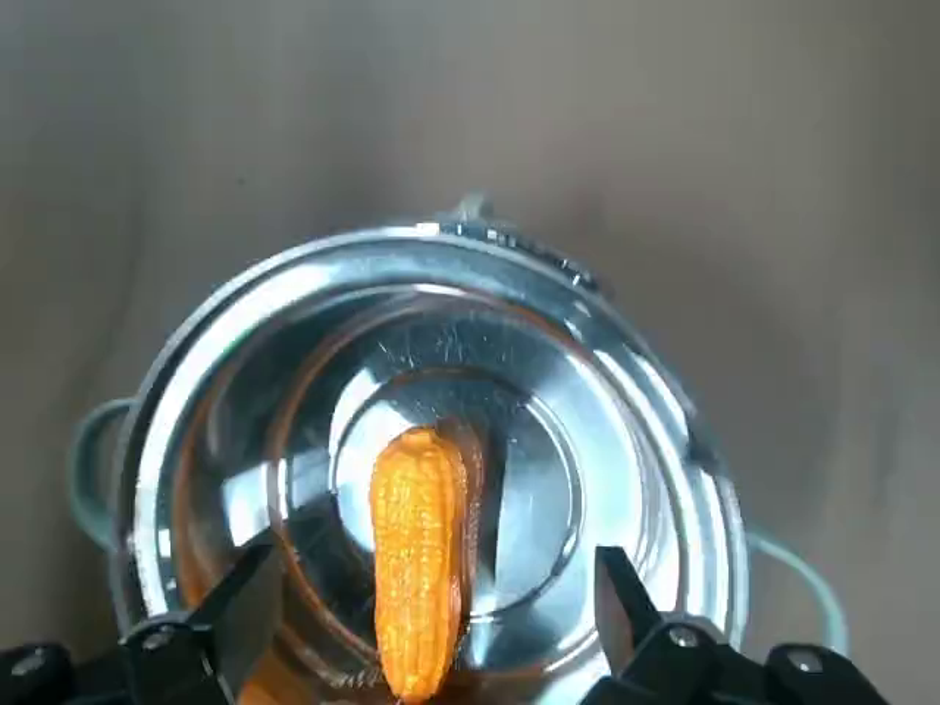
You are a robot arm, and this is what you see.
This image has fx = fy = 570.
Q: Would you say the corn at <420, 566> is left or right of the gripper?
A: Left.
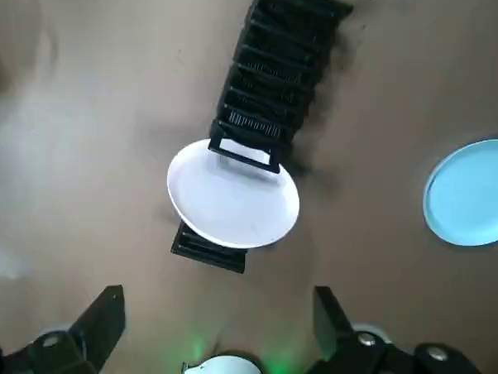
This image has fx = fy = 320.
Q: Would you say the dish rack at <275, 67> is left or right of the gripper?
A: Right.
